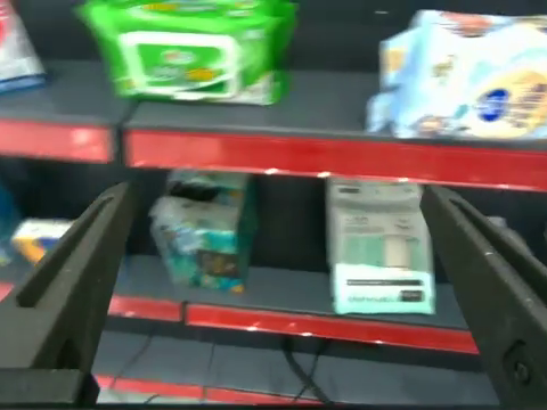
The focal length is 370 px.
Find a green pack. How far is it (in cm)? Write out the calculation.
Location: (190, 50)
Endpoints: (103, 52), (282, 52)
Size in the image = 282 − 103 = 179 px
Actual size ≈ 18.7 cm
Depth = focal length × actual size ÷ size in the image = 370 × 18.7 ÷ 179 = 38.7 cm
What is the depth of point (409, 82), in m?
0.343
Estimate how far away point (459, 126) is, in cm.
35.6
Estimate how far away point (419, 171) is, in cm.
38.4
